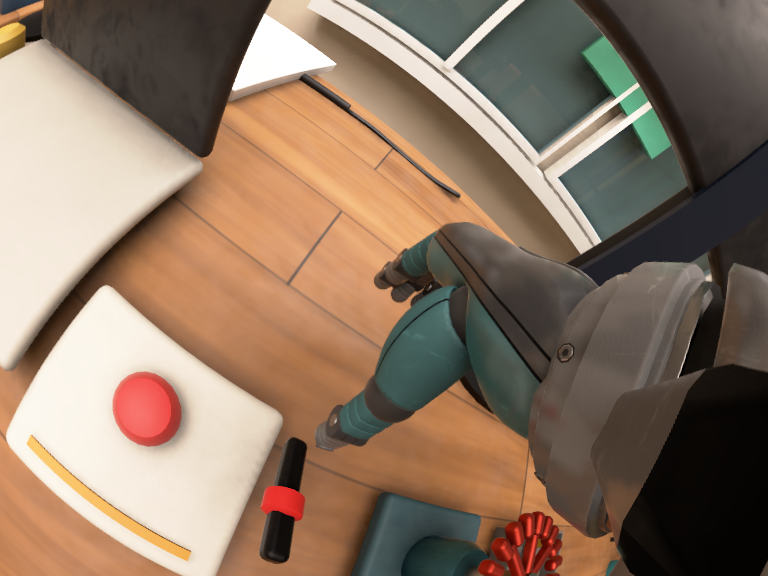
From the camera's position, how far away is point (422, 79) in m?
0.770

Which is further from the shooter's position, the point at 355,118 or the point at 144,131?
the point at 355,118

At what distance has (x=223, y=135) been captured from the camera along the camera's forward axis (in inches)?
10.50

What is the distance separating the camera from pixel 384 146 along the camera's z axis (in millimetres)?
454

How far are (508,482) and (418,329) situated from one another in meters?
0.326

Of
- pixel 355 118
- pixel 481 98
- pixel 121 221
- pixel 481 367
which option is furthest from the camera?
pixel 481 98

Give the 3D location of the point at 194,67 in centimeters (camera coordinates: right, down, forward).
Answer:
(-12.9, -15.0, 13.3)

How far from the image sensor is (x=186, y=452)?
120mm

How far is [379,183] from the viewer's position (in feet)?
1.286

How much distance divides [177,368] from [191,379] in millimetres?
11

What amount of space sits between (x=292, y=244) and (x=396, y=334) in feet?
0.640

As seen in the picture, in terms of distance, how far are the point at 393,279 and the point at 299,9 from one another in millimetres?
1199

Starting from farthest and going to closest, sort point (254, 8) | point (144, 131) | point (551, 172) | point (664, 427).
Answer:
point (551, 172)
point (144, 131)
point (254, 8)
point (664, 427)

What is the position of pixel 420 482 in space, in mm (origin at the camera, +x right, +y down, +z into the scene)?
(33, 174, 226)

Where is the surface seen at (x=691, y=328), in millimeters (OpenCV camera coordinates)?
(48, 6, 28)

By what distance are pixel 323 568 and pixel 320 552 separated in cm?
1.5

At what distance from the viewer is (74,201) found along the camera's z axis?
0.118 metres

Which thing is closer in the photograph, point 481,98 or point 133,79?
point 133,79

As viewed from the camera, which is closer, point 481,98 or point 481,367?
point 481,367

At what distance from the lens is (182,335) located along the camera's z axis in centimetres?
17.2

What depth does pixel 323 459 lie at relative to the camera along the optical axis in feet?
0.629

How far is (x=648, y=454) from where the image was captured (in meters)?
0.011

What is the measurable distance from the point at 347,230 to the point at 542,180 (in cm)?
87.5
